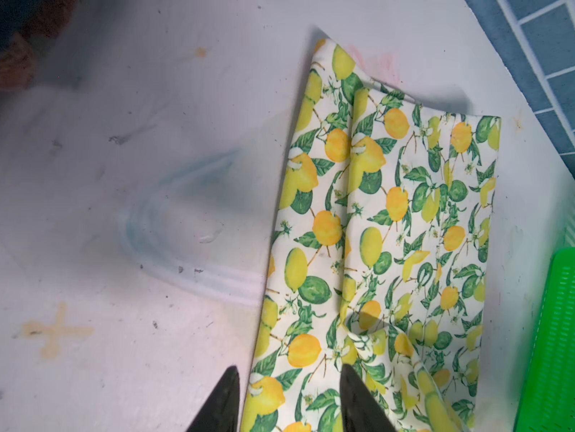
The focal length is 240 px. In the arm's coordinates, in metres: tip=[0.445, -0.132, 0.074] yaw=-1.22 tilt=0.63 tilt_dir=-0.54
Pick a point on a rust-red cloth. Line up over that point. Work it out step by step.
Rust-red cloth: at (13, 69)
Going straight down, the gripper lands at: (236, 313)
Offset right in the picture ~ -0.087 m
Offset up in the picture ~ 0.111 m
Picture right, in the arm's axes = (cos(yaw), sin(yaw)) = (cos(-1.22), sin(-1.22)) = (0.344, -0.939)
Picture up, in the arm's axes = (-sin(yaw), cos(yaw)) = (0.939, 0.344)
Move = offset right * picture right + offset up * picture up = -0.087 * (0.344, -0.939) + 0.111 * (0.939, 0.344) = (0.074, 0.120) m
Target = tip + move = (0.445, -0.132) + (0.074, 0.120) = (0.519, -0.012) m
Distance to move = sqrt(0.074**2 + 0.120**2) = 0.141 m
Lined up before moving (within 0.02 m)? 0.141 >= 0.02, so no
